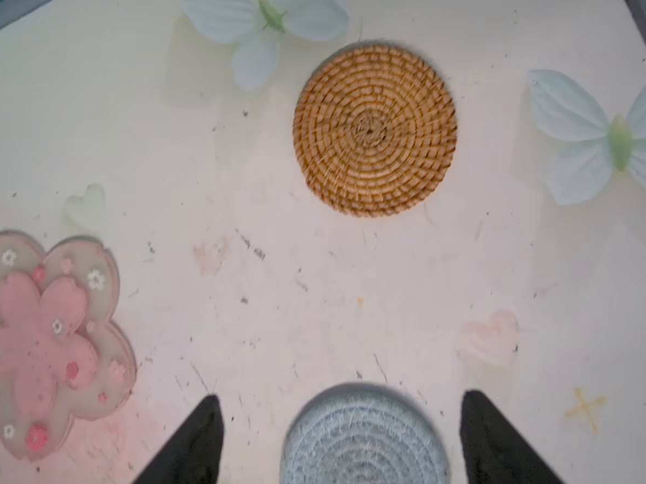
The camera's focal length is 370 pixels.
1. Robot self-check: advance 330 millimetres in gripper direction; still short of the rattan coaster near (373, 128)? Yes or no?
no
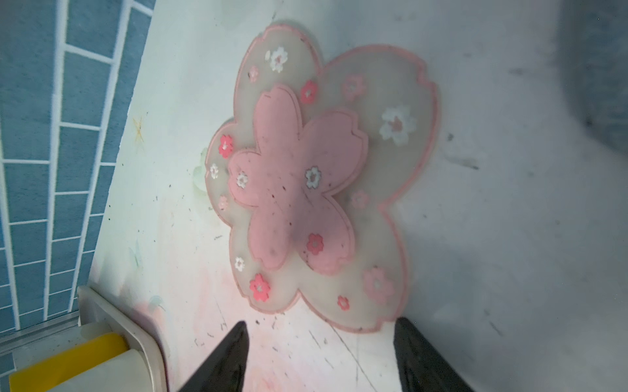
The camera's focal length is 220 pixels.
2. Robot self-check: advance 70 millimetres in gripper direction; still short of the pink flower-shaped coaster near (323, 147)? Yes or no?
no
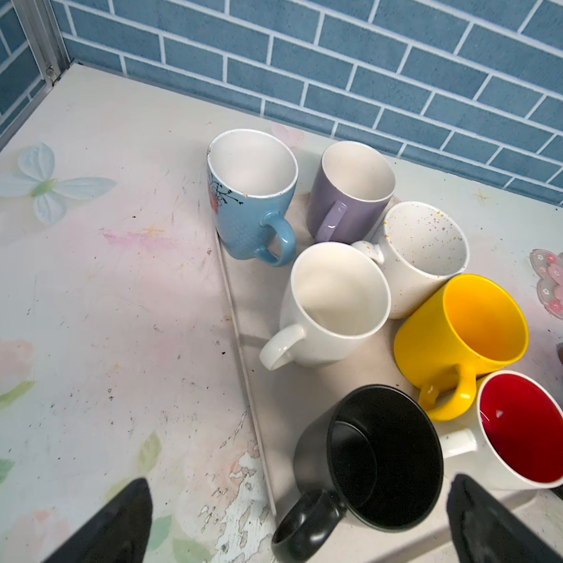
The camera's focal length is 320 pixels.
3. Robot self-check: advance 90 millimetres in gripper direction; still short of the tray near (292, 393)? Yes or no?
yes
